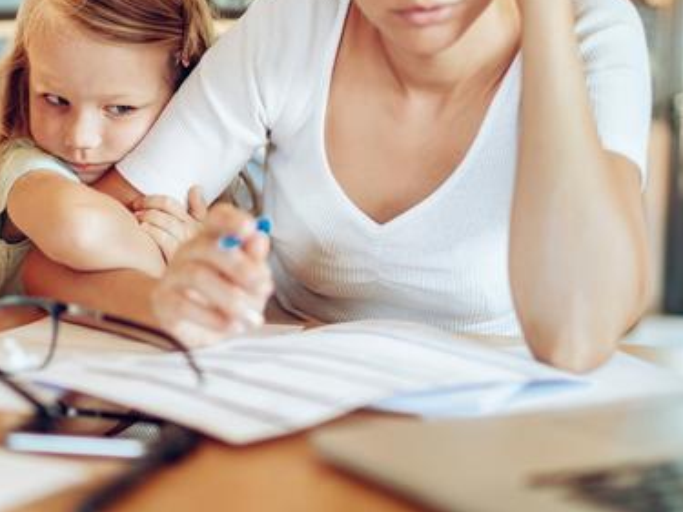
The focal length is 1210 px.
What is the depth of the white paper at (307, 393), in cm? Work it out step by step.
Opposite edges: (37, 376), (580, 383)
Real span across the line of sight ≈ 35.4 cm
Span in pixels = √((580 − 37)² + (383 − 376)²) = 543 px
Depth = focal length × real span ÷ span in pixels = 1210 × 35.4 ÷ 543 = 78.9 cm
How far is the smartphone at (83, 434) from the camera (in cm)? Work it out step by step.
Opposite edges: (5, 437), (158, 437)
Real span across the line of sight ≈ 8.3 cm
Span in pixels = 158 − 5 = 153 px
Depth = focal length × real span ÷ span in pixels = 1210 × 8.3 ÷ 153 = 65.6 cm
